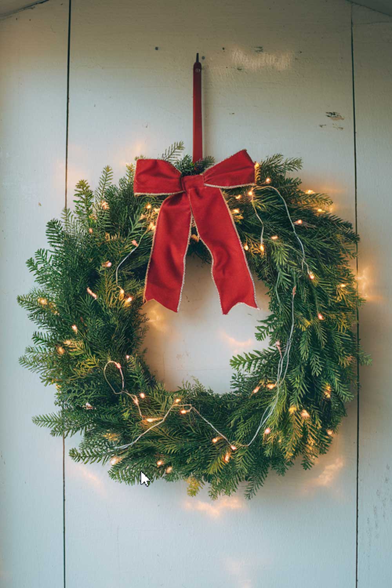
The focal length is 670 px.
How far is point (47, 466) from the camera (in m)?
1.06
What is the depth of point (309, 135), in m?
1.07
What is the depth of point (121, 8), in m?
1.08
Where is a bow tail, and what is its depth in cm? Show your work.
Location: (222, 248)
Edges: (203, 187), (249, 305)
Apparent size = √((249 - 203)² + (305 - 187)²) = 127 px
Physical size ≈ 18.5 cm
Distance from the camera = focal length · physical size / apparent size = 670 · 18.5 / 127 = 97.6 cm
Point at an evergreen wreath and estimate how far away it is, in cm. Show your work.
Location: (194, 410)
Edges: (32, 337), (355, 334)
Apparent size = √((355 - 32)² + (337 - 334)²) = 323 px
Physical size ≈ 47.0 cm
Distance from the camera = focal length · physical size / apparent size = 670 · 47.0 / 323 = 97.5 cm
